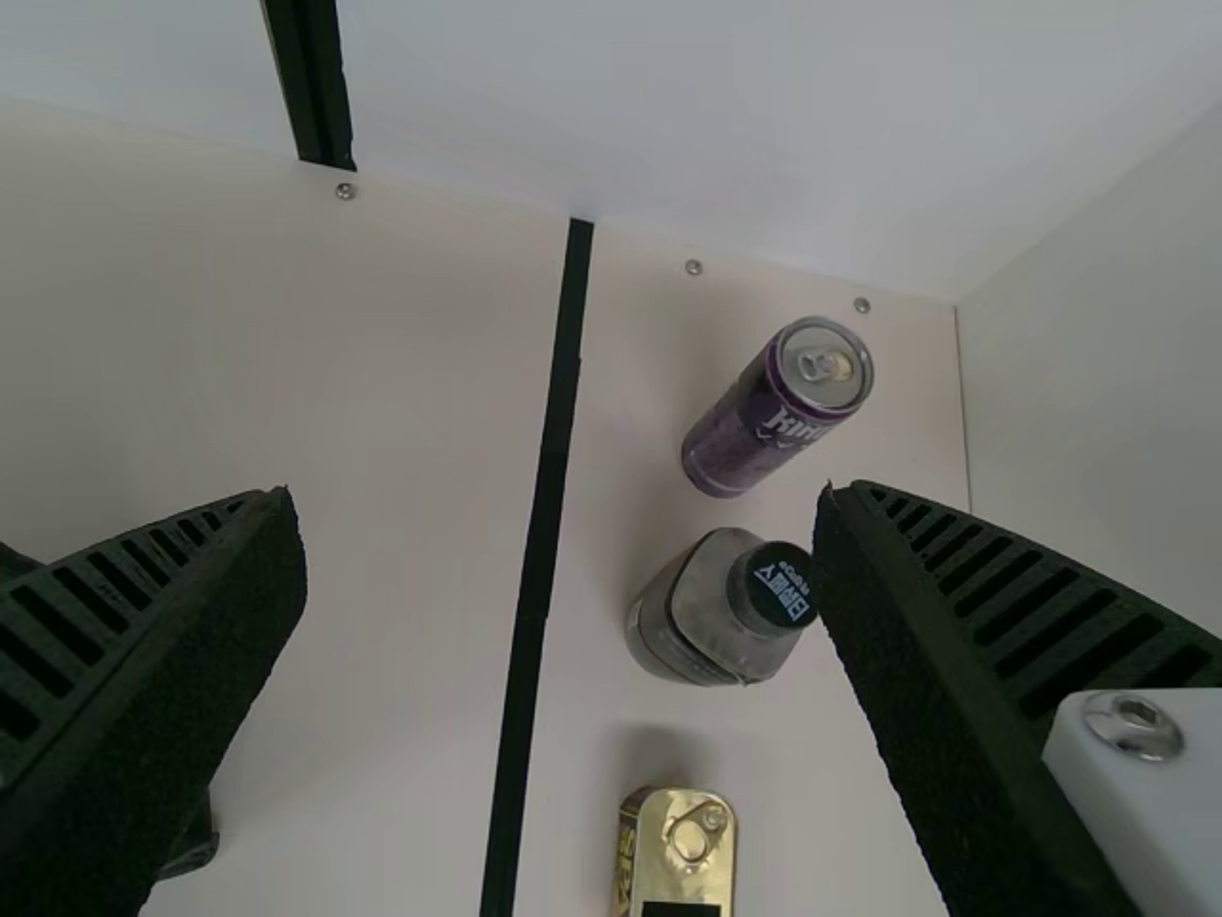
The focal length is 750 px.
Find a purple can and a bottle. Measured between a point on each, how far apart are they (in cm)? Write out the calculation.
Purple can: pixel (764, 411), depth ~ 39.6 cm
Bottle: pixel (718, 612), depth ~ 34.0 cm
Difference across the image ~ 9.9 cm
Depth difference = 39.6 - 34.0 = 5.6 cm
Total distance = sqrt(difference across the image**2 + depth difference**2) = sqrt(9.9**2 + 5.6**2) = 11.4 cm
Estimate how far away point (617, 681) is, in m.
0.454
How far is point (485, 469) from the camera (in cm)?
47.9
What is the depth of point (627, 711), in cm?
44.9
